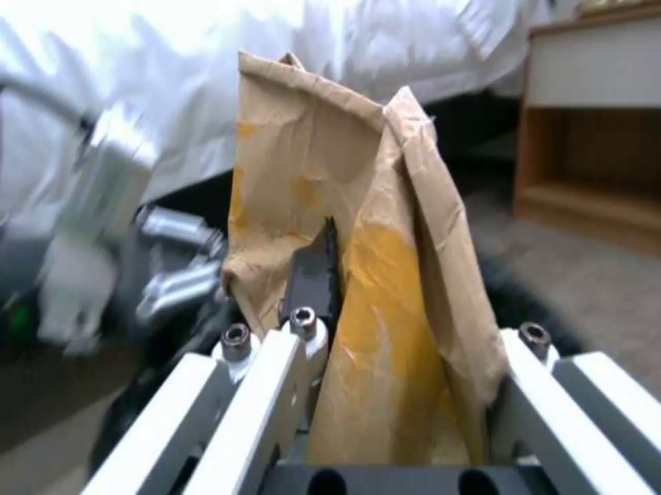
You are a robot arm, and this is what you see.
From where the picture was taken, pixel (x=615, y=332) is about 641 millimeters away.
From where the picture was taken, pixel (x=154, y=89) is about 502 millimeters away.
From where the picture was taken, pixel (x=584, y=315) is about 689 millimeters away.
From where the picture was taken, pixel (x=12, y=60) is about 422 millimeters away.
